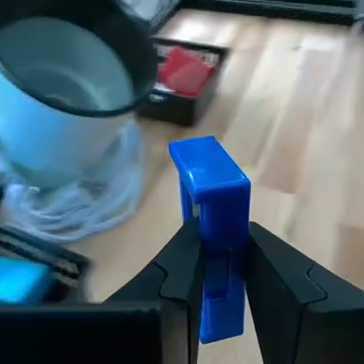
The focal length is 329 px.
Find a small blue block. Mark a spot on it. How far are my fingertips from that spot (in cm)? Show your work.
Where the fingertips would meet: at (222, 242), depth ≈ 11.0 cm
Small blue block: at (210, 192), depth ≈ 8.5 cm
Forward = object depth - fingertip depth = 8.5 - 11.0 = -2.5 cm
Right of the fingertips ≈ -0.5 cm
Down from the fingertips ≈ -1.7 cm
Total distance = sqrt(forward^2 + right^2 + down^2) = sqrt((-2.5)^2 + (-0.5)^2 + (-1.7)^2) = 3.1 cm
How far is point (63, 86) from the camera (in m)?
0.287
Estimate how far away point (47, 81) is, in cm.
27.4
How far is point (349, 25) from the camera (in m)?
0.529
